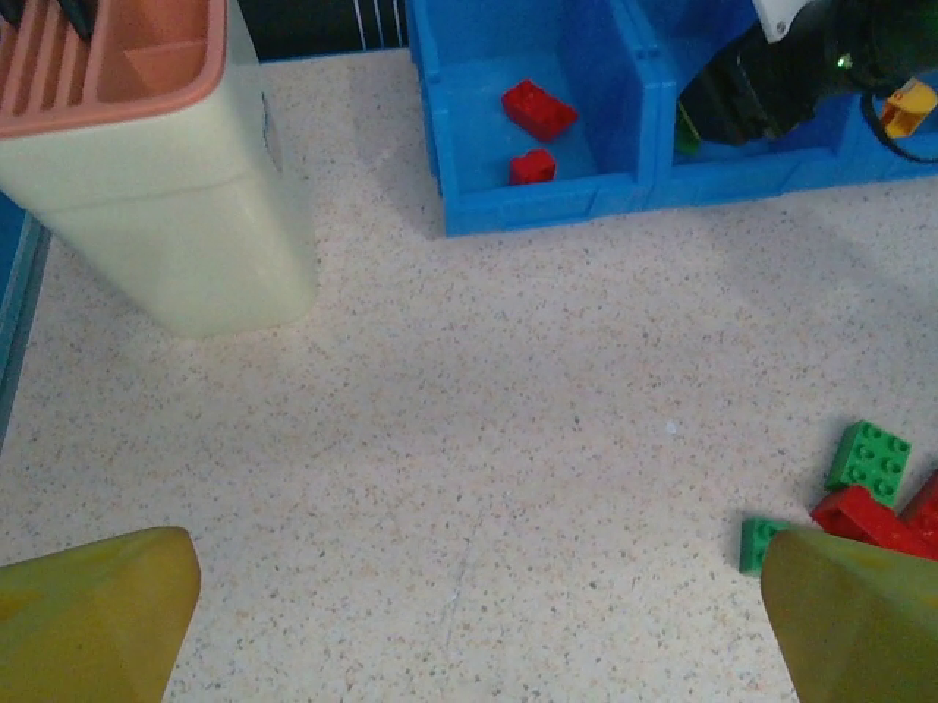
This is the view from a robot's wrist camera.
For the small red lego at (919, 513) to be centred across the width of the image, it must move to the left.
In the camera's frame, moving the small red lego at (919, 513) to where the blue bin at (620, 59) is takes 16.3 centimetres left, 30.5 centimetres up and 6.3 centimetres forward.
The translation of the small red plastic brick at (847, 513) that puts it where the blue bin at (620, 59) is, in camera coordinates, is 11.3 centimetres left, 30.2 centimetres up and 7.4 centimetres forward.
